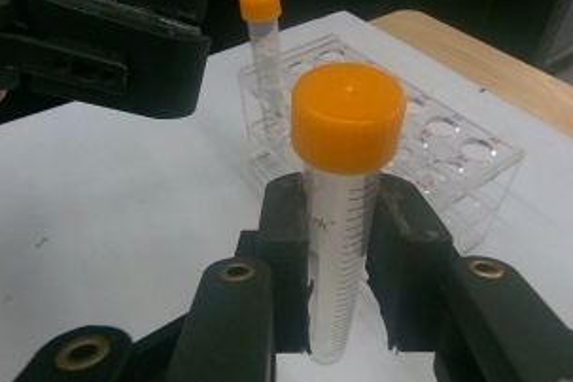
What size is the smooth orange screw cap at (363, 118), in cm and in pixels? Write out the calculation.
Real size ≈ 1.8 cm
Edge pixels: (292, 118), (403, 118)
Size in pixels = 403 - 292 = 111 px
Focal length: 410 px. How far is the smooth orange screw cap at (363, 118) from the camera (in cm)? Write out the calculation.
Depth = focal length × real size / size in pixels = 410 × 1.8 / 111 = 6.6 cm
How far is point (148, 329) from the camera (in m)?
0.222
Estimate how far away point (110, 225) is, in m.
0.270
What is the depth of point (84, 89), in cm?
10.1
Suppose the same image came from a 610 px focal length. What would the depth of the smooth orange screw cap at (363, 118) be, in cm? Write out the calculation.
Depth = focal length × real size / size in pixels = 610 × 1.8 / 111 = 9.9 cm
